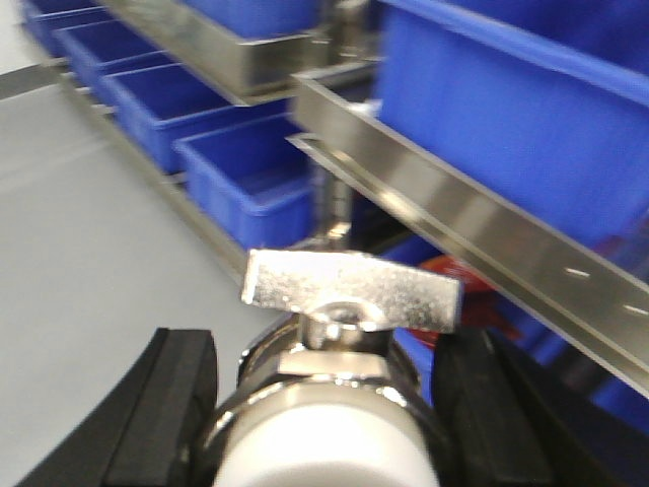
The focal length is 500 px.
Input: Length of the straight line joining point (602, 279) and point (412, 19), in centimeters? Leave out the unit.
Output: 31.9
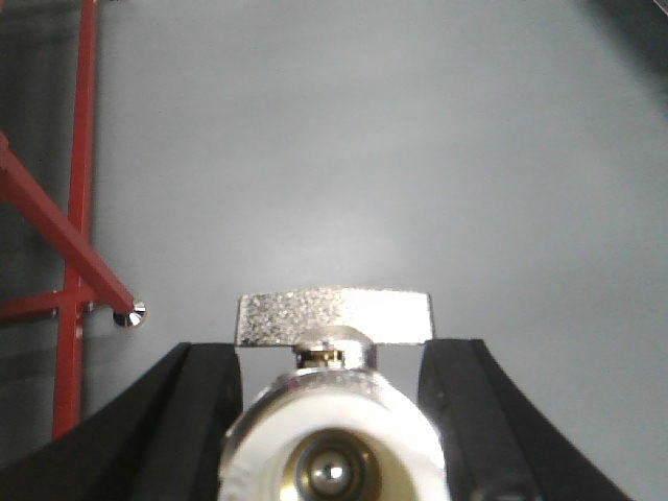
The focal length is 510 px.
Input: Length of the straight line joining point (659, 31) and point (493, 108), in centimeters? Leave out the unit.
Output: 71.2
